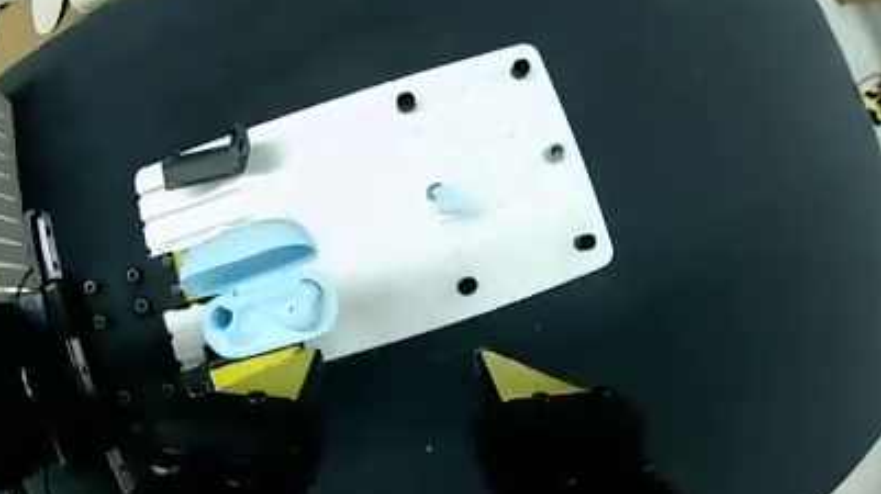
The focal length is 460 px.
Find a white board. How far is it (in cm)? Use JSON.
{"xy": [350, 167], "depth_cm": 29.1}
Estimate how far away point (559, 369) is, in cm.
27.3
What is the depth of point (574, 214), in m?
0.282
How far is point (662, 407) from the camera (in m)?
0.265
